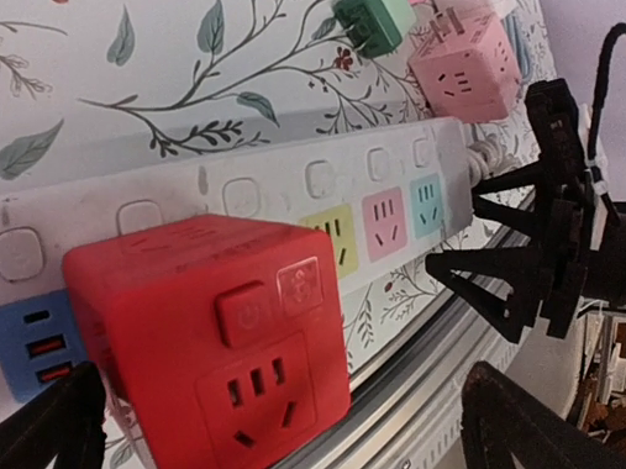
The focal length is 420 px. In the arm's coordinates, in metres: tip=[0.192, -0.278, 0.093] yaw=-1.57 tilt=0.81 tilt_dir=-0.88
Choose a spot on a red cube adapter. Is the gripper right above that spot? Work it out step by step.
Red cube adapter: at (208, 315)
Spot straight below the gripper: (284, 395)
Offset right in the picture ≈ -0.020 m
Offset up in the picture ≈ 0.024 m
Picture right, in the arm's axes = (cos(yaw), sin(yaw)) = (cos(-1.57), sin(-1.57)) = (0.001, -1.000)
Picture up, in the arm's axes = (-sin(yaw), cos(yaw)) = (1.000, 0.001)
Move = offset right * picture right + offset up * picture up = -0.020 * (0.001, -1.000) + 0.024 * (1.000, 0.001) = (0.024, 0.020) m
Target = tip + move = (0.192, -0.278) + (0.024, 0.020) = (0.216, -0.258) m
Distance to move = sqrt(0.024^2 + 0.020^2) = 0.031 m
Lined up (within 0.02 m)? 0.031 >= 0.02, so no
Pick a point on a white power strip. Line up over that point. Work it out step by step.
White power strip: at (387, 189)
Spot straight below the gripper: (284, 395)
Offset right in the picture ≈ 0.118 m
Offset up in the picture ≈ 0.052 m
Picture right, in the arm's axes = (cos(yaw), sin(yaw)) = (cos(-1.57), sin(-1.57)) = (0.001, -1.000)
Picture up, in the arm's axes = (-sin(yaw), cos(yaw)) = (1.000, 0.001)
Move = offset right * picture right + offset up * picture up = 0.118 * (0.001, -1.000) + 0.052 * (1.000, 0.001) = (0.052, -0.118) m
Target = tip + move = (0.192, -0.278) + (0.052, -0.118) = (0.244, -0.396) m
Distance to move = sqrt(0.052^2 + (-0.118)^2) = 0.129 m
Lined up before moving (within 0.02 m)? 0.129 >= 0.02, so no
